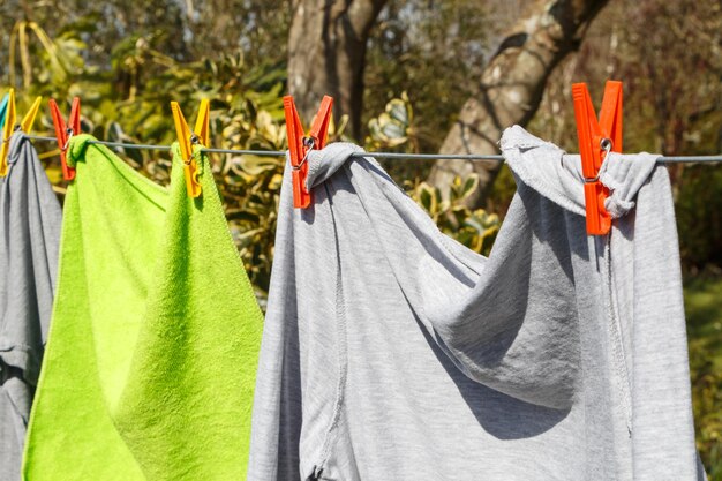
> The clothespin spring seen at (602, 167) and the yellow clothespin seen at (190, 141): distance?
32.4 cm
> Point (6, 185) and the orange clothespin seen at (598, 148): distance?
54.0 cm
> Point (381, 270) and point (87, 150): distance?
29.3 cm
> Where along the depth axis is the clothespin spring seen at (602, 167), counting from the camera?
It's about 73.9 cm away.
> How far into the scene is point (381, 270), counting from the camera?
Point (381, 270) sits about 86.9 cm away.
